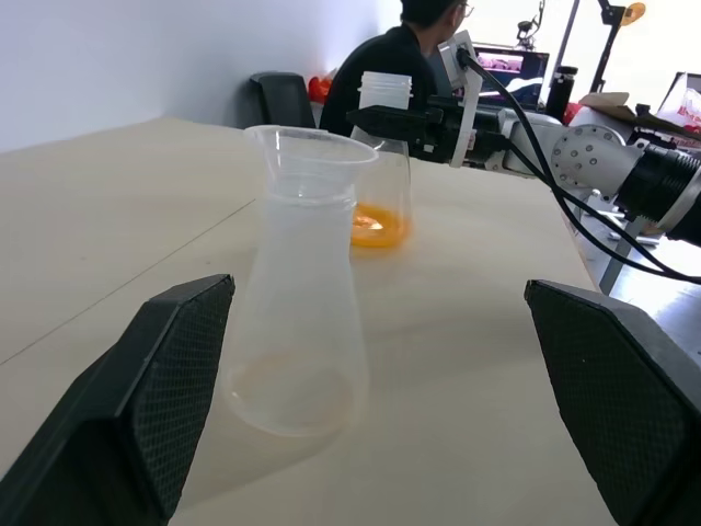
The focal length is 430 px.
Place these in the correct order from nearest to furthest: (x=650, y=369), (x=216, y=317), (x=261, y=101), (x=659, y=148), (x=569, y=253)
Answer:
(x=650, y=369) → (x=216, y=317) → (x=659, y=148) → (x=569, y=253) → (x=261, y=101)

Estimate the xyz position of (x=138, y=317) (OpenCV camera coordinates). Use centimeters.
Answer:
(-3.5, 0.9, 7.0)

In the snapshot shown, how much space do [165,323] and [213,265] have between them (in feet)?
1.053

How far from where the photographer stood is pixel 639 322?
70 mm

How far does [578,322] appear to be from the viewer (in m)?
0.080

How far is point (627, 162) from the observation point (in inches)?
13.16

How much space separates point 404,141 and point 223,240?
7.63 inches

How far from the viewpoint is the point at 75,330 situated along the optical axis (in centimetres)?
28.2

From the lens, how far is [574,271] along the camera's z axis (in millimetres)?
453

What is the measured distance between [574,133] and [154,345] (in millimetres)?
371

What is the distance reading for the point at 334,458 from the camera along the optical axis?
21.1 centimetres

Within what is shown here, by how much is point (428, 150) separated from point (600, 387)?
12.39 inches

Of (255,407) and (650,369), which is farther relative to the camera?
(255,407)

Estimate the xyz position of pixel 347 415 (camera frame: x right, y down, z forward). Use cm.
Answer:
(-0.1, 8.2, 23.3)

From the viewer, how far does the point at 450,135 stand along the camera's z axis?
0.353 meters

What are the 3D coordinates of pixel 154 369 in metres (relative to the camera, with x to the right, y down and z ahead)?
(-0.028, 0.015, 0.062)

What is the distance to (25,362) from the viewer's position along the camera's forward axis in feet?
0.828

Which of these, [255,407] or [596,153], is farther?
[596,153]

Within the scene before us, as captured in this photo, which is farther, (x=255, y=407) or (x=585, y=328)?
(x=255, y=407)

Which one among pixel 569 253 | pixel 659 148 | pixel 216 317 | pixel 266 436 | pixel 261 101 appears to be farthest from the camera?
pixel 261 101

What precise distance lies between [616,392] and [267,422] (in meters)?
0.188

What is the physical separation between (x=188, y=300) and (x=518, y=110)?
0.342m

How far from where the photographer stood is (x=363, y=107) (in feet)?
1.158
